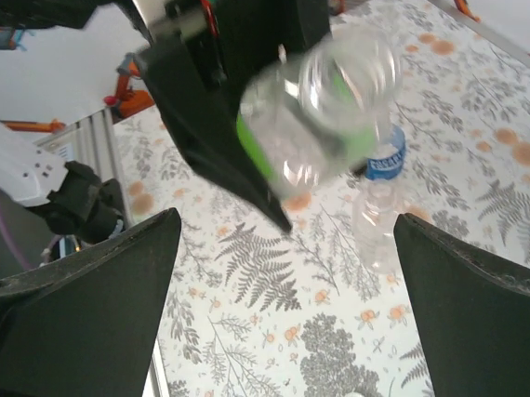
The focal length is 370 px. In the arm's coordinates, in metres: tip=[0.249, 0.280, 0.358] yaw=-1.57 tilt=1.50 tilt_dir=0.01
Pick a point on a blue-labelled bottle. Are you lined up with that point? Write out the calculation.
Blue-labelled bottle: at (387, 164)
Where the gripper would land, going straight down: (347, 360)
Offset right in the image ≈ 0.072 m
Offset up in the image ≈ 0.192 m
Image right, in the arm's axes = (cos(yaw), sin(yaw)) = (cos(-1.57), sin(-1.57)) = (0.001, -1.000)
Image up, in the arm's axes = (-sin(yaw), cos(yaw)) = (1.000, 0.001)
Move = offset right * image right + offset up * image up = 0.072 * (0.001, -1.000) + 0.192 * (1.000, 0.001) = (0.192, -0.072) m
New position = tip + move = (0.249, 0.280) + (0.192, -0.072) = (0.441, 0.208) m
Length of the move = sqrt(0.192^2 + (-0.072)^2) = 0.205 m
Lined up (within 0.02 m)? 0.205 >= 0.02, so no
